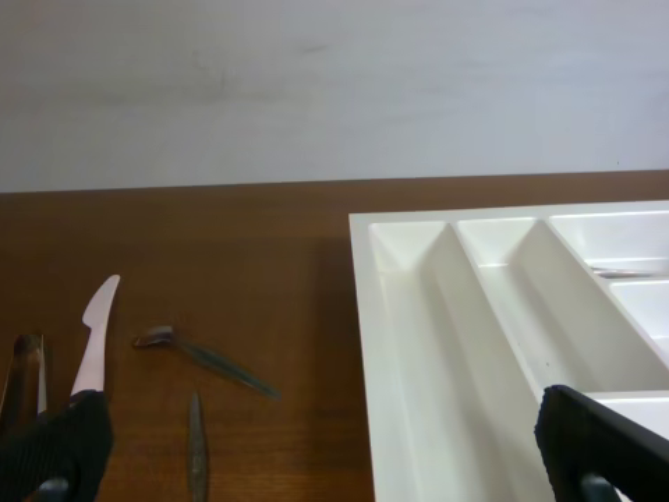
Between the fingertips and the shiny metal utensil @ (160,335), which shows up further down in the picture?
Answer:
The fingertips
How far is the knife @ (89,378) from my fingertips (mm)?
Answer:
Roughly 295 mm
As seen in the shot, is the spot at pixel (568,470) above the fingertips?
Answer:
No
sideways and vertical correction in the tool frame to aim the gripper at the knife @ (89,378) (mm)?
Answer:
Left 173 mm / down 154 mm
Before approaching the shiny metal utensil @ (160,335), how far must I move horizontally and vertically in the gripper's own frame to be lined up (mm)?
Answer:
Left 134 mm / down 147 mm
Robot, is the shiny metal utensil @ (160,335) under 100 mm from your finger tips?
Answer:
No
